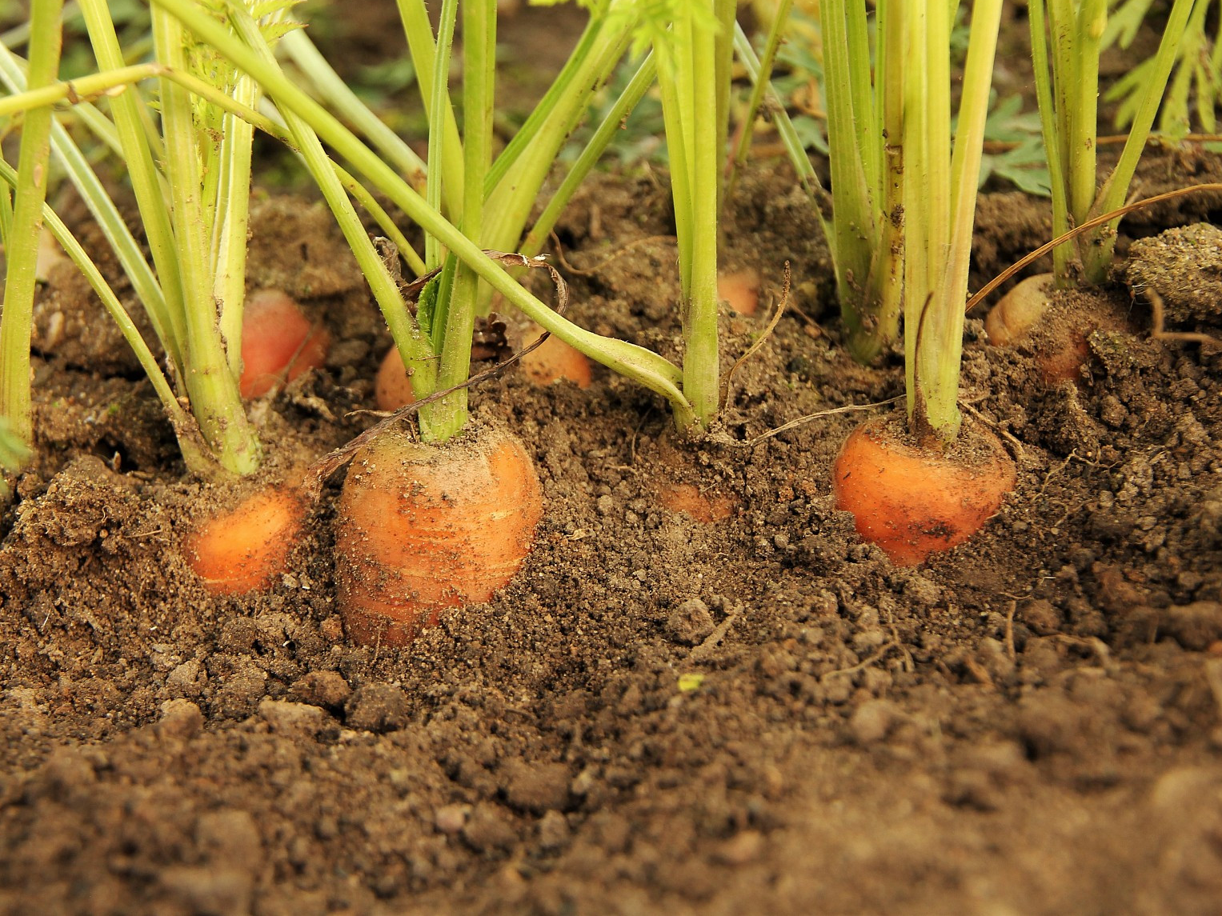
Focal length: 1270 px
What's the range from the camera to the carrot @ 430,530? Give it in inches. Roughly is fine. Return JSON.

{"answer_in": 10}

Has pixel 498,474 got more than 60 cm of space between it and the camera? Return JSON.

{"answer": false}

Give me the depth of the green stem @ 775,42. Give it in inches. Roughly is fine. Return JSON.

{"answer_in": 11}

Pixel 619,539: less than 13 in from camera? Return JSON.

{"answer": true}

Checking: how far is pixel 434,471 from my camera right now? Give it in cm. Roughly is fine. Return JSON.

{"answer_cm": 24}

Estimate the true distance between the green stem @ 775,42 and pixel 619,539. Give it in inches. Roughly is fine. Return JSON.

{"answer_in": 4}

